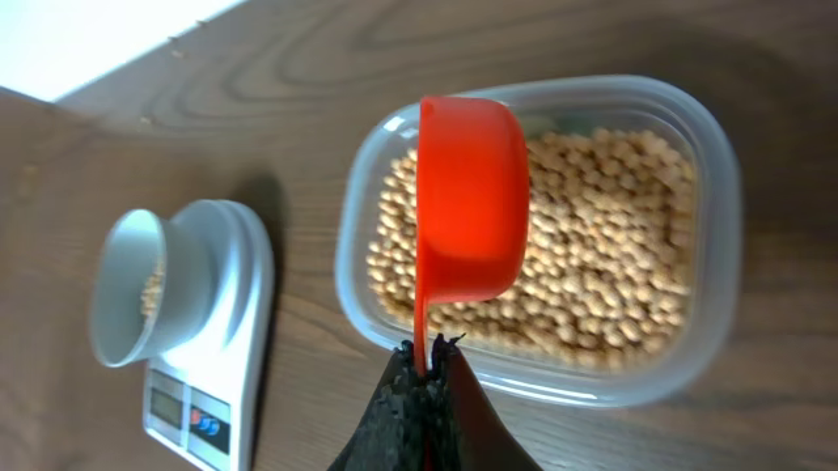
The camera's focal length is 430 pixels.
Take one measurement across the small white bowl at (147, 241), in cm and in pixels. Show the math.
True size ≈ 9.9 cm
Edges: (140, 359), (166, 221)
Apparent size = √((166 − 140)² + (359 − 221)²) = 140 px
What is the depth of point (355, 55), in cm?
34.9
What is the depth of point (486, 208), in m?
0.098
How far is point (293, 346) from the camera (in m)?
0.327
